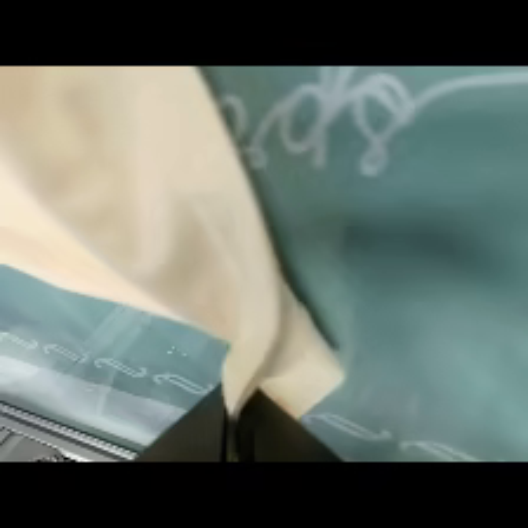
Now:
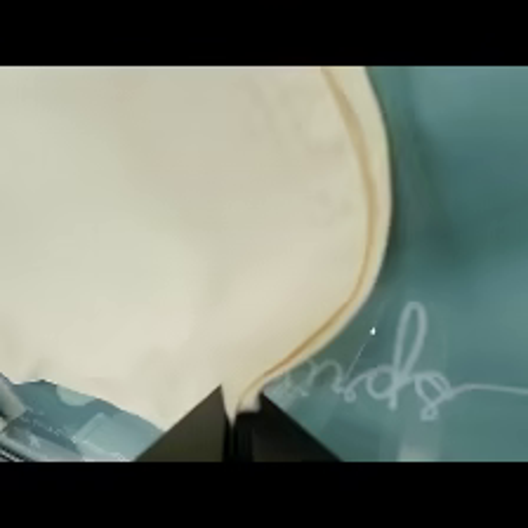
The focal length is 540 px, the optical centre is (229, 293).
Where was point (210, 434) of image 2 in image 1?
on the gripper
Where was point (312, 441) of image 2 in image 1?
on the gripper
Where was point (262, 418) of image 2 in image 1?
on the gripper
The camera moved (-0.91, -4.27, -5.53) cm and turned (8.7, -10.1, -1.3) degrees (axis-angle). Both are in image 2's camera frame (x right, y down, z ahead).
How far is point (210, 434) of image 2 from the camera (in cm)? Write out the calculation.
Match in image 1: it moves with the camera, so can't triangulate
Estimated depth ≈ 14.8 cm
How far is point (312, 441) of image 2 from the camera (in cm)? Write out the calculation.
Match in image 1: it moves with the camera, so can't triangulate
Estimated depth ≈ 14.3 cm
